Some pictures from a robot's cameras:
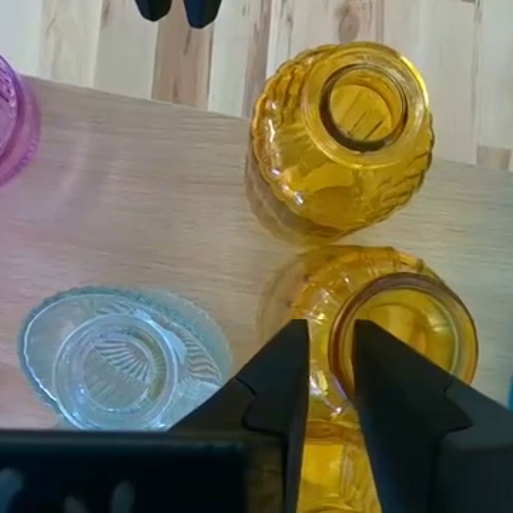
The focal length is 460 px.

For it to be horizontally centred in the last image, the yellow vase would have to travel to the left.
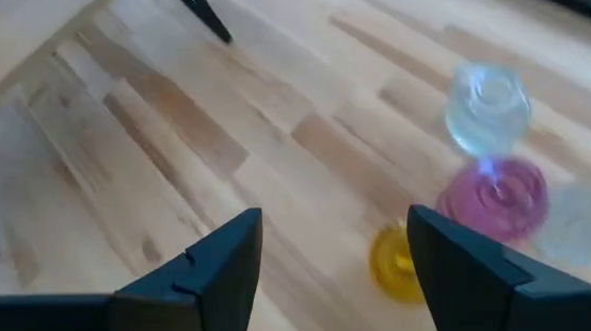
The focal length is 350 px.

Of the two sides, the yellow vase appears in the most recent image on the right.
